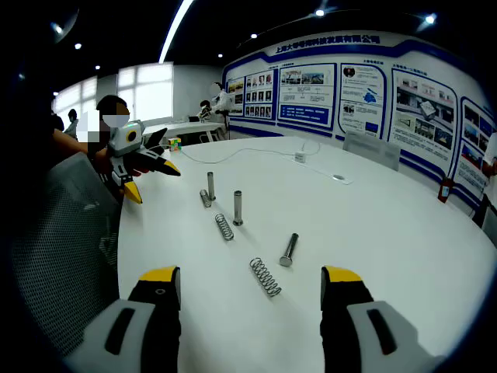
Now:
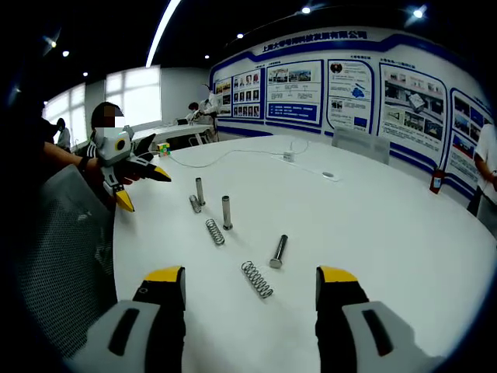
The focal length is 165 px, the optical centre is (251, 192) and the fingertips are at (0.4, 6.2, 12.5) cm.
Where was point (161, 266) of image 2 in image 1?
[161, 264]
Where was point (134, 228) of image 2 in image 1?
[141, 221]
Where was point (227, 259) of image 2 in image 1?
[236, 255]
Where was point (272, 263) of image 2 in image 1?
[282, 260]
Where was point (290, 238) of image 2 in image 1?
[300, 236]
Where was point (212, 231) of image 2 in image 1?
[221, 226]
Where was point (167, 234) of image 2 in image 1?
[174, 227]
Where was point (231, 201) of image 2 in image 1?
[242, 197]
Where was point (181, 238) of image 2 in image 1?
[189, 232]
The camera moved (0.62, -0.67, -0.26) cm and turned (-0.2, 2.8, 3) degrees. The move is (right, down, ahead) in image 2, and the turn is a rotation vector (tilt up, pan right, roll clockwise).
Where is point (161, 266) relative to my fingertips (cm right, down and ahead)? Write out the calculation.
In image 1: (161, 264)
Lens distortion: too large to triangulate
Depth ≈ 18.6 cm
Right of the camera ≈ -12.3 cm
Down from the camera ≈ 10.2 cm
From the fingertips = (right, down, depth) - fingertips = (-12.3, 10.2, 18.6) - (0.4, 6.2, 12.5) = (-12.7, 4.0, 6.1) cm
Between the fingers? no
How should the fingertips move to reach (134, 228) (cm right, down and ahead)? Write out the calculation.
In image 1: (141, 221)
Lens distortion: too large to triangulate
Depth ≈ 24.6 cm
Right of the camera ≈ -21.8 cm
Down from the camera ≈ 6.8 cm
From the fingertips = (right, down, depth) - fingertips = (-21.8, 6.8, 24.6) - (0.4, 6.2, 12.5) = (-22.2, 0.6, 12.1) cm
Between the fingers? no
